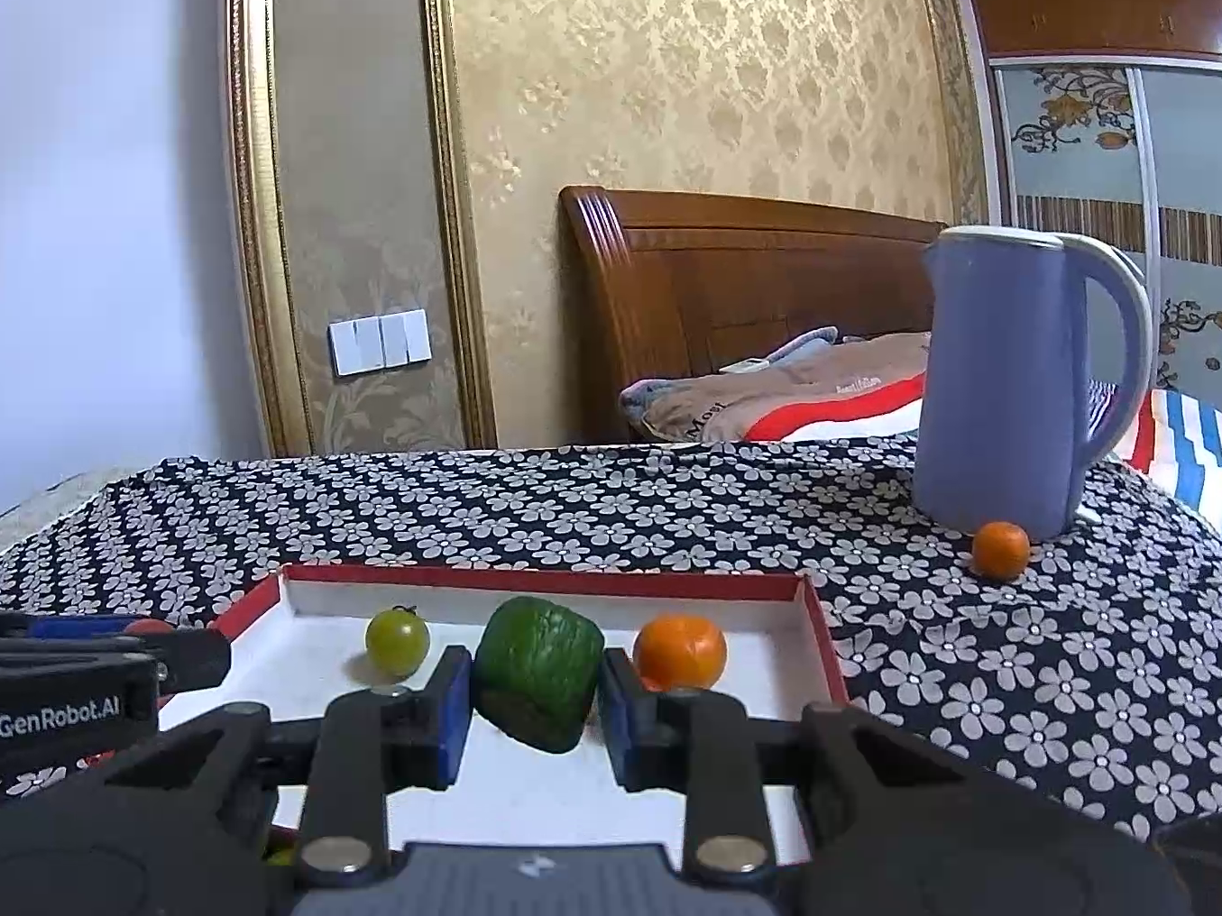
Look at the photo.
If this photo were rotated 180 degrees, would the blue jug end up right of centre? Answer: no
If this shot were displayed unmirrored, unlike a selfie preview, is the green tomato at x=396, y=636 on the right or left of the blue jug? Answer: left
If the picture were gradually cropped from its left side, which of the small orange at x=1002, y=547 or the green tomato at x=396, y=636 would survive longer? Answer: the small orange
